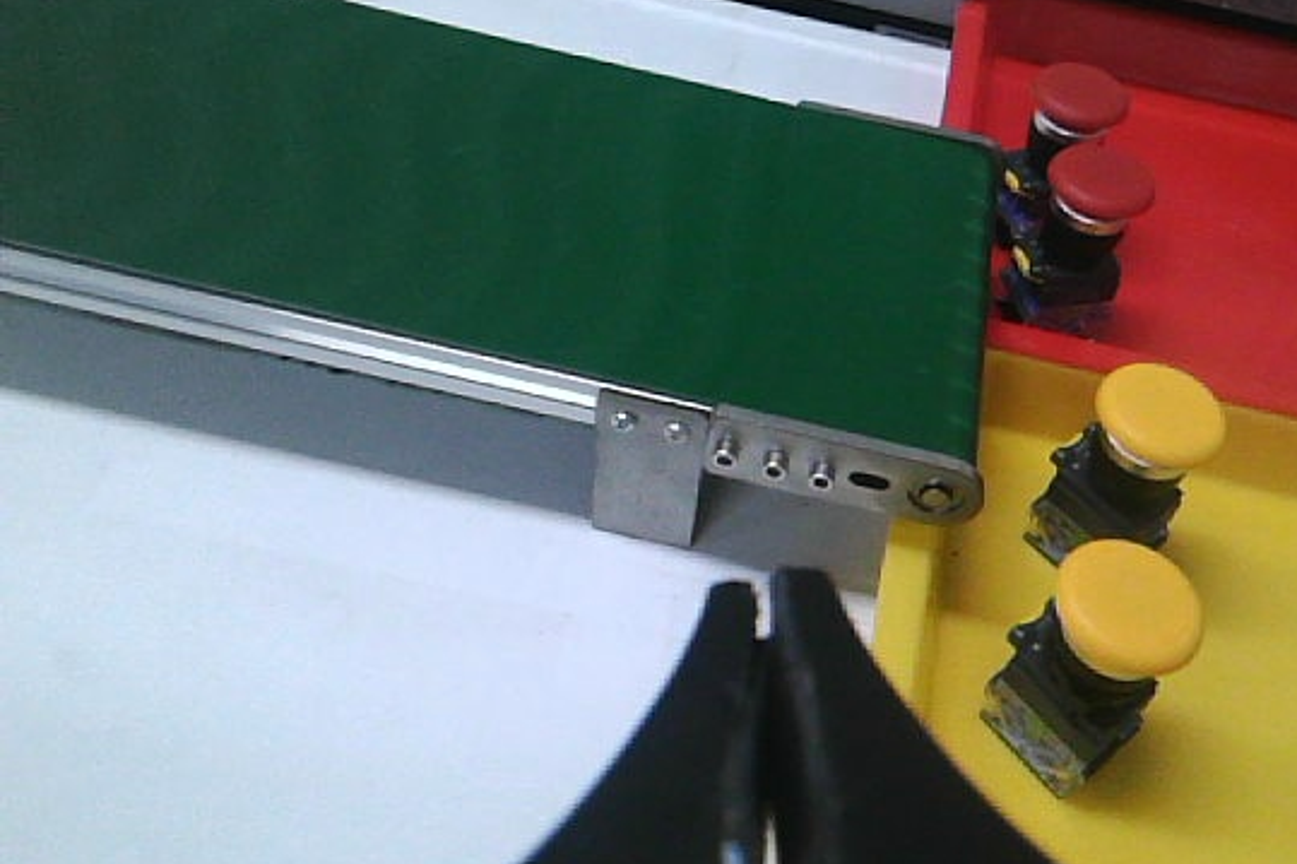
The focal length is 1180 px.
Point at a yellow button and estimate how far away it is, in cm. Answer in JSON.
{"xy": [1132, 614], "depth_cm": 29.7}
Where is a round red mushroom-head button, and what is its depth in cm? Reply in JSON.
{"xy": [1076, 97], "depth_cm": 44.9}
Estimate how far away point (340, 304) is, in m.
0.344
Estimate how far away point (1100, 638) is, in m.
0.293
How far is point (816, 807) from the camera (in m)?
0.076
